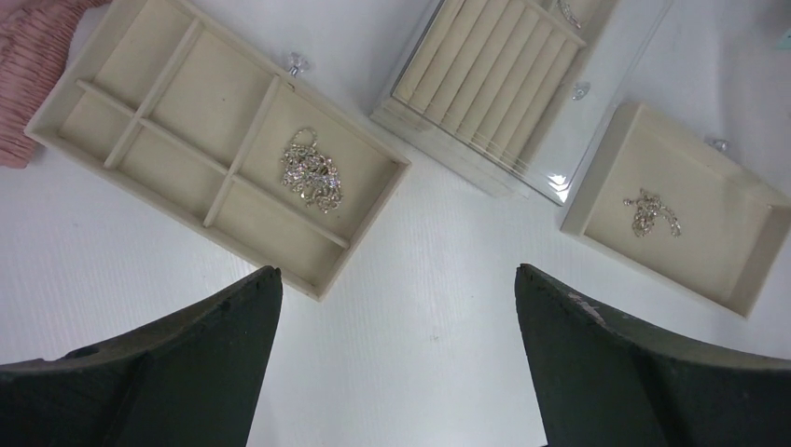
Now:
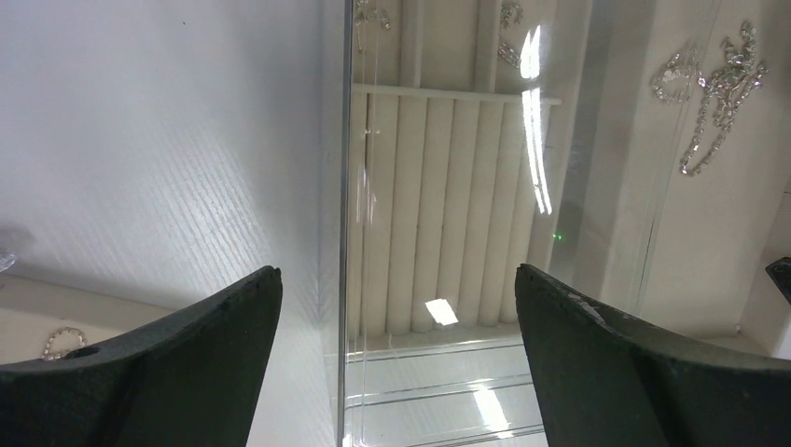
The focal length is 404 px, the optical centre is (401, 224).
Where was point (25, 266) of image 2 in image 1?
[305, 82]
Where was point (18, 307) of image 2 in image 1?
[292, 106]
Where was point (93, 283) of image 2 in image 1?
[336, 106]
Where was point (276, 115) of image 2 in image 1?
[470, 35]
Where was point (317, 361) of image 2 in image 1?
[447, 214]
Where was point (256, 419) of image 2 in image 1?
[394, 247]
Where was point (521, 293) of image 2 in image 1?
on the gripper
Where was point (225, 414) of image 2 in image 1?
on the gripper
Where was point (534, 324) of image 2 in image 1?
on the gripper
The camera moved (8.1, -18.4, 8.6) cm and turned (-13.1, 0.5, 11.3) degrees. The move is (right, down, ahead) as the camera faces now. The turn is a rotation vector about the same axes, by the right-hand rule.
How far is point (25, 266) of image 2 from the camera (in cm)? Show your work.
Match in image 1: (305, 82)
Lens distortion: small
Without the rotation = (305, 82) rotated by (13.1, -0.5, -11.3) degrees = (252, -7)
Parallax in y = -7 - 266 = -273 px
Pixels from centre = -7 - 224 = -231 px
Depth = (focal length * move down - pixels from centre * move ahead) / parallax = (404 * (-18.4) - (-231) * 8.6) / (-273) = (-7433.6 - (-1986.6)) / (-273) = -5447 / (-273) = 20.0 cm
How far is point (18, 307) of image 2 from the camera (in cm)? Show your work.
Match in image 1: (292, 106)
Lens distortion: small
Without the rotation = (292, 106) rotated by (13.1, -0.5, -11.3) degrees = (245, 24)
Parallax in y = 24 - 307 = -283 px
Pixels from centre = 24 - 224 = -200 px
Depth = (focal length * move down - pixels from centre * move ahead) / parallax = (404 * (-18.4) - (-200) * 8.6) / (-283) = (-7433.6 - (-1720)) / (-283) = -5713.6 / (-283) = 20.2 cm
